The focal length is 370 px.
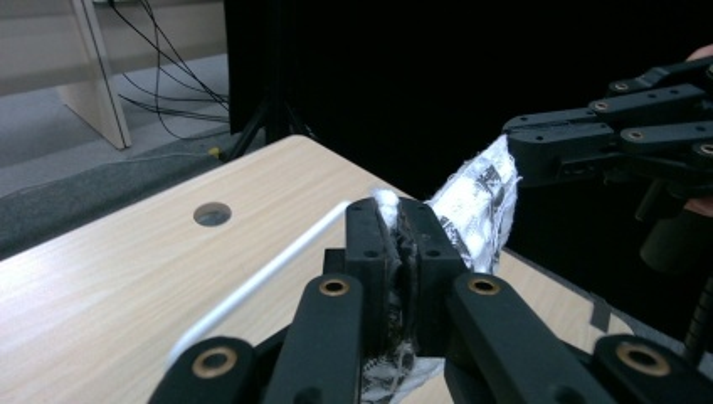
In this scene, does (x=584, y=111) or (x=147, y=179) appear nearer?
(x=584, y=111)

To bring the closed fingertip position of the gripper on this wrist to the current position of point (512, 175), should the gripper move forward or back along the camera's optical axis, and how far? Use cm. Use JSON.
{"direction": "forward", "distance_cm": 2.6}

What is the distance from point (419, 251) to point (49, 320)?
0.427 metres

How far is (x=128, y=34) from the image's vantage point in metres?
1.343

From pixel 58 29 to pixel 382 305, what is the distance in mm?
1602

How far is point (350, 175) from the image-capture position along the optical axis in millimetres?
604

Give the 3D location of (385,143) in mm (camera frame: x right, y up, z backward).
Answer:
(112, 205, -1307)

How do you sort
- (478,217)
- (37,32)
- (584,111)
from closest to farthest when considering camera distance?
(478,217), (584,111), (37,32)

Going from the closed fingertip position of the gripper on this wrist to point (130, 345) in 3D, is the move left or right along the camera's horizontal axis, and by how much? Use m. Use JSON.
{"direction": "left", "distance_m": 0.226}

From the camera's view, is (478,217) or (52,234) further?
(52,234)

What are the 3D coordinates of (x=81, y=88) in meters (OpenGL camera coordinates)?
(-1.125, 0.464, -1.486)

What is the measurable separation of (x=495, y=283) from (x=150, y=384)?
14.16 inches

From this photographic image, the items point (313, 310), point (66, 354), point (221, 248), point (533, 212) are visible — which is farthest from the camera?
point (533, 212)

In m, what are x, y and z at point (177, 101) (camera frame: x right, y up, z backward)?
(-0.917, 0.513, -1.873)

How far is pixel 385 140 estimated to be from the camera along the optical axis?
1.302 metres

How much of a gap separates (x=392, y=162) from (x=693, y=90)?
117.2 cm

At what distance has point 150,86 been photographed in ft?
6.110

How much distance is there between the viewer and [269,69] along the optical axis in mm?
1364

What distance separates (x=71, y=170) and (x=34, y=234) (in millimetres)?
334

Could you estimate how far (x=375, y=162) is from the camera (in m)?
1.383

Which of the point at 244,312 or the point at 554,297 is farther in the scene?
the point at 554,297

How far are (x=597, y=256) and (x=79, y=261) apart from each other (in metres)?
1.175

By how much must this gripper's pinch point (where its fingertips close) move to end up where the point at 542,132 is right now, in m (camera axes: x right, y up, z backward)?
(0.067, 0.035, -0.038)

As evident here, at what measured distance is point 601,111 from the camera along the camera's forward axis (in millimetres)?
162

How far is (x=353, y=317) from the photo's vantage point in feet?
0.206

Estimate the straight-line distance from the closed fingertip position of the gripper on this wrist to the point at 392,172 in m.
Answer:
1.250

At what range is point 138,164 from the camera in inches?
58.09
